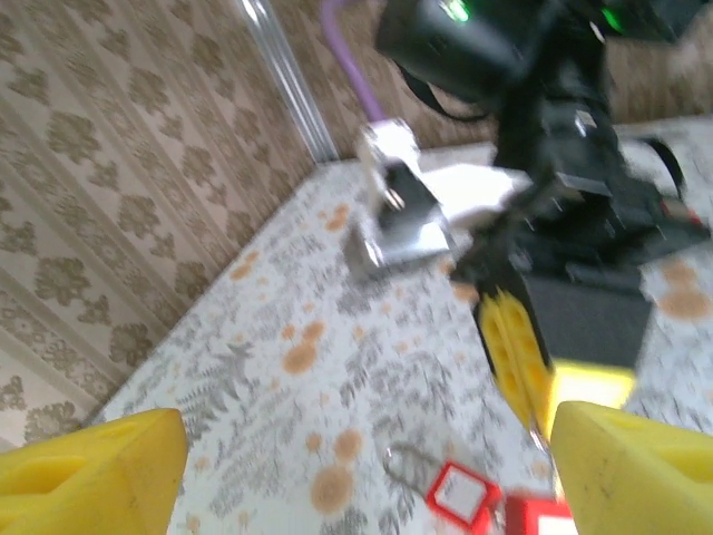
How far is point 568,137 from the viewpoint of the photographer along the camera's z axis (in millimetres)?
193

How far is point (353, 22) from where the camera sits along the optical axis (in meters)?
0.766

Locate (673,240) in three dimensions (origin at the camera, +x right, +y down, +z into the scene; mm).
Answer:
(116, -10, 159)

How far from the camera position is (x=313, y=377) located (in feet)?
1.630

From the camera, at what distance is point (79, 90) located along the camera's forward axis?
0.592 metres

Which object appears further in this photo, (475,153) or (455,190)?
(475,153)

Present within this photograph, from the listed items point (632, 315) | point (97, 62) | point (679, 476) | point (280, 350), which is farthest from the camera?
point (97, 62)

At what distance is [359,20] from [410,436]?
69.4cm

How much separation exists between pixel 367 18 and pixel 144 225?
513 mm

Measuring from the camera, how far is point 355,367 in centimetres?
48.4

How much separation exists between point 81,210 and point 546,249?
0.631 m

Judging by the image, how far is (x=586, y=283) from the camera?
17.6 cm

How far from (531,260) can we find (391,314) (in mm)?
355

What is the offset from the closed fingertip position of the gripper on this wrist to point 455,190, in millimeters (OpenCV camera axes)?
(38, -67, 88)

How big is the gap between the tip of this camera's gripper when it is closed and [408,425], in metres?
0.336

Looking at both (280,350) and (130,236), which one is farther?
(130,236)

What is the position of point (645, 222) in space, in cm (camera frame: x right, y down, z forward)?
(10.4, -1.7, 15.6)

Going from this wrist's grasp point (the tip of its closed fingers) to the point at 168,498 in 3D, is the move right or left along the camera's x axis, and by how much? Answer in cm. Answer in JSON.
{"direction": "left", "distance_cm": 4.1}

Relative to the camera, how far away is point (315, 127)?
95.2cm

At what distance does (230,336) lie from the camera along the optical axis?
2.017 ft

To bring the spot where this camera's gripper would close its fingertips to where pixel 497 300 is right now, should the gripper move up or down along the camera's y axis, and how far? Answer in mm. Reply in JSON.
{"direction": "up", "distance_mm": 20}

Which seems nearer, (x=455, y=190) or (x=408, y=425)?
(x=455, y=190)

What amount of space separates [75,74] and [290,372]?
501 millimetres

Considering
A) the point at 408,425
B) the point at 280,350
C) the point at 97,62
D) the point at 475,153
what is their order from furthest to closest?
the point at 475,153, the point at 97,62, the point at 280,350, the point at 408,425

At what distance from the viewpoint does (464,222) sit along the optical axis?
0.188 meters

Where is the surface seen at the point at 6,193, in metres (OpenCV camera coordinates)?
(-0.437, -0.092, 0.529)

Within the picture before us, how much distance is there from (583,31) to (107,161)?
2.075 ft
